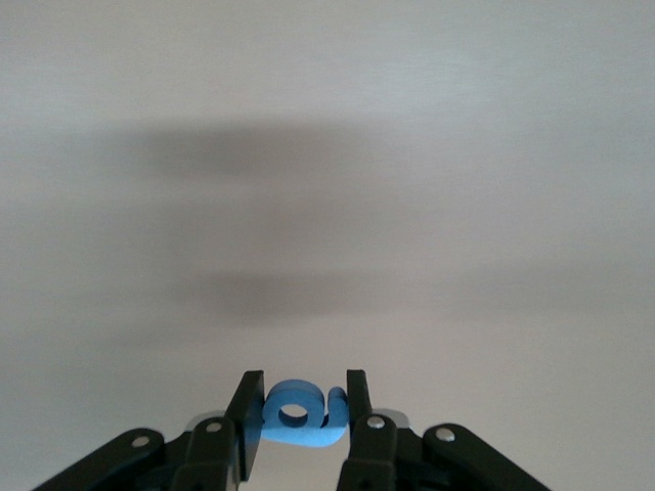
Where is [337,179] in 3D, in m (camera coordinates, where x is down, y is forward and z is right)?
(-0.042, 0.246, 0.005)

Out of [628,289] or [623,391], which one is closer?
[628,289]

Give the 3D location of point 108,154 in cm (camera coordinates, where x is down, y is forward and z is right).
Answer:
(-5.7, 24.4, -13.7)

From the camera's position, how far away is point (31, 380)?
0.295m

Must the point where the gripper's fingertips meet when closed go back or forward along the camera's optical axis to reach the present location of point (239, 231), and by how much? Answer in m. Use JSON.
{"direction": "forward", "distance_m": 0.093}

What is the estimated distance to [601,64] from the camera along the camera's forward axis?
0.222m

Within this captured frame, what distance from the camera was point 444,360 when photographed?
283mm

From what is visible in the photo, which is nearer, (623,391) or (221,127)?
(221,127)

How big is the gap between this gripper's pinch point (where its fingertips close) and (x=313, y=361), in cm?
12.4

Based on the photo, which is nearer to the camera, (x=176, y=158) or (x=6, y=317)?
(x=176, y=158)

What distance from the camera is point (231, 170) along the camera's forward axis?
24.5 cm

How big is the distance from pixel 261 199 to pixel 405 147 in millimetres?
95

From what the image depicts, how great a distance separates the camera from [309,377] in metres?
0.290

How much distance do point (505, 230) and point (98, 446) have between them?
347mm

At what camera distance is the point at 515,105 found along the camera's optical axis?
0.230 metres

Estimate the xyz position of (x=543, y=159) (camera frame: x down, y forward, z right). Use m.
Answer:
(-0.053, 0.238, 0.130)

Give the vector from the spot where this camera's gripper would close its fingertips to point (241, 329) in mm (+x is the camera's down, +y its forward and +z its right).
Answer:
(-1, 115, -52)

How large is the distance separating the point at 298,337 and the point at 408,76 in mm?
183

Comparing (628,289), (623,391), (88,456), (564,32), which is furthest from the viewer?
(623,391)

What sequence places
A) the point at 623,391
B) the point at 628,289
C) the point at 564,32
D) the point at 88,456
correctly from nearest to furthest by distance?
1. the point at 88,456
2. the point at 564,32
3. the point at 628,289
4. the point at 623,391

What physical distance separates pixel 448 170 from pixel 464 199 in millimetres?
21

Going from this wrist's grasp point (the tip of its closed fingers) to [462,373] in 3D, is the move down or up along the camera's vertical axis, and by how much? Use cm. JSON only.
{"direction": "down", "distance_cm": 3.2}

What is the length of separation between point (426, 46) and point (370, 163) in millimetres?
71

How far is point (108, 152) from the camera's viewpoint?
24.3cm

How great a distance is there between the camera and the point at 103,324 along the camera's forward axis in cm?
27.9

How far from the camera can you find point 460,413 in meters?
0.296

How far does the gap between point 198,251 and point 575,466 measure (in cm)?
33.2
